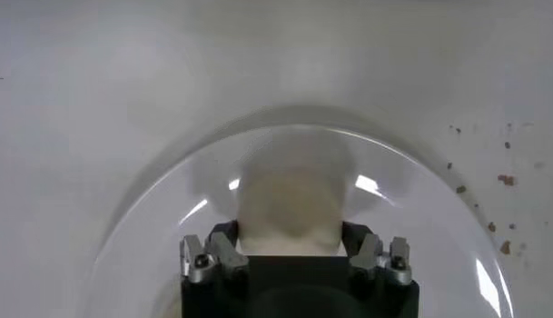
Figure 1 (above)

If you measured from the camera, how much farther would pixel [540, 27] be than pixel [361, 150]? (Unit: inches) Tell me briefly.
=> 1.3 inches more distance.
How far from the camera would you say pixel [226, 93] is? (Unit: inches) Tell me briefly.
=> Roughly 9.7 inches.
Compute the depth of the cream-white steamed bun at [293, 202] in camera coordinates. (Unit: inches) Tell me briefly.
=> 8.8 inches or so.
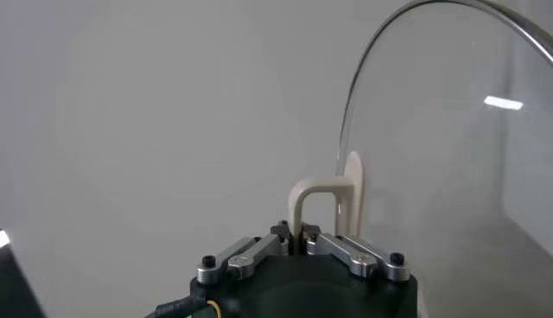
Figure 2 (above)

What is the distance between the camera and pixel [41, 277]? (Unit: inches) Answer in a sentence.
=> It's 39.5 inches away.
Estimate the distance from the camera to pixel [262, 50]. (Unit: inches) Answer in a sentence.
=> It's about 23.2 inches away.
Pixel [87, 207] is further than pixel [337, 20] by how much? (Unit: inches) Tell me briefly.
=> About 11.8 inches further away.
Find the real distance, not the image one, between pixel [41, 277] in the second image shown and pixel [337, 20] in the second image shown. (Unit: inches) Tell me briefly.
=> About 49.9 inches apart.
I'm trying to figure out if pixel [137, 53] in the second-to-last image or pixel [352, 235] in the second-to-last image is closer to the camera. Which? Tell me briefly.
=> Should be pixel [352, 235] in the second-to-last image.
